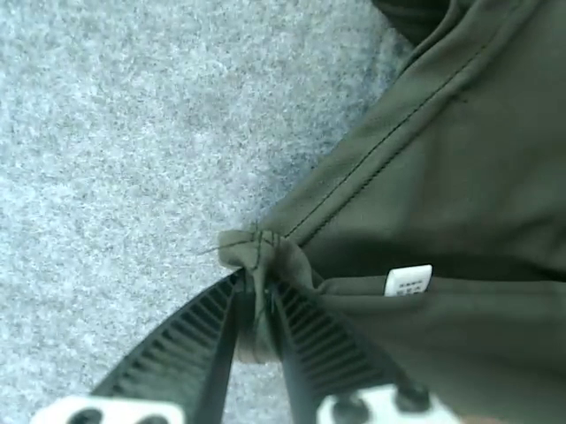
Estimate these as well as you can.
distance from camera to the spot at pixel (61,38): 14.0cm
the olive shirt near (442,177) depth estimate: 14.3cm
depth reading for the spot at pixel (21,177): 15.8cm
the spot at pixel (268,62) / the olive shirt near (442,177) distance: 7.4cm
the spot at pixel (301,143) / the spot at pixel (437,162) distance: 4.9cm
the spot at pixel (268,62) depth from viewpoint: 14.3cm
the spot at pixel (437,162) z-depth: 14.2cm
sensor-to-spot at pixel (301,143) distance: 15.5cm
